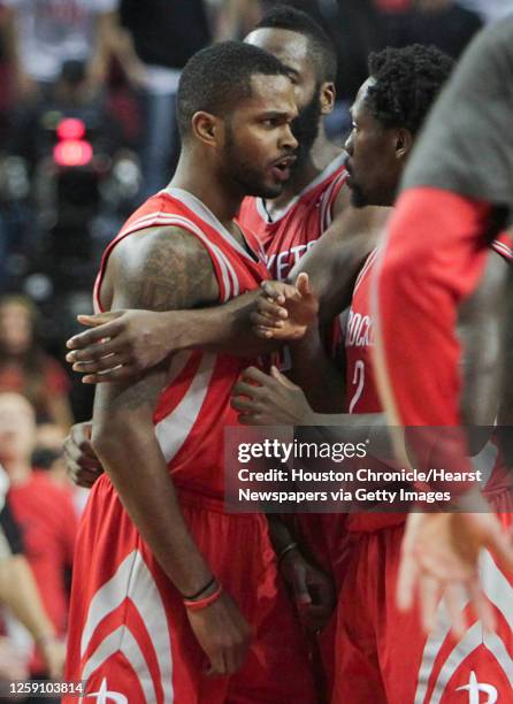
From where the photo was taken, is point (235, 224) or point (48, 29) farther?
point (48, 29)

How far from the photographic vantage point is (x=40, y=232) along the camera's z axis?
16109mm

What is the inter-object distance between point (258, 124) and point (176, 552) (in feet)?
3.75

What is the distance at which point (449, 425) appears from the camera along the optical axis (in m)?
3.17

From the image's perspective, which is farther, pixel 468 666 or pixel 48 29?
pixel 48 29

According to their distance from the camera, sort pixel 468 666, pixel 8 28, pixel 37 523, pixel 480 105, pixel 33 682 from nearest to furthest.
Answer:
pixel 480 105, pixel 468 666, pixel 33 682, pixel 37 523, pixel 8 28

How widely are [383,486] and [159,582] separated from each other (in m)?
0.60

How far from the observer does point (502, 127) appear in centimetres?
301

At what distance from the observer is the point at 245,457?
6055 mm

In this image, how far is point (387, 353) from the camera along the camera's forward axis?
10.1ft

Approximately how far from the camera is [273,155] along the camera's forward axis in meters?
6.13

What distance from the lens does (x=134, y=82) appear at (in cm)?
1702

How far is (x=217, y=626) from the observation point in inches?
225

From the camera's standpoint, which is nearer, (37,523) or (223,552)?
(223,552)

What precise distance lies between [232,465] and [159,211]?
67 cm

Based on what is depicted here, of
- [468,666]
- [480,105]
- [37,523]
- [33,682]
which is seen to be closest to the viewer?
[480,105]

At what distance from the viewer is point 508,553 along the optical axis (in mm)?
3086

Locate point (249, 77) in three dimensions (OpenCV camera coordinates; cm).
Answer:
(-2, -69, 613)

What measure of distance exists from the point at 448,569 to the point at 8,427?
8.03m

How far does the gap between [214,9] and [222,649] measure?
10.9 meters

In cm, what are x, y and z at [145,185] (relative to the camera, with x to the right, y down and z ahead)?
(-74, -111, 1627)

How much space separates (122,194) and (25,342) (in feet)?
8.72

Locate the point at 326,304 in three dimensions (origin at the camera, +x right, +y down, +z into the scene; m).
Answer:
(0.18, -0.12, 6.29)
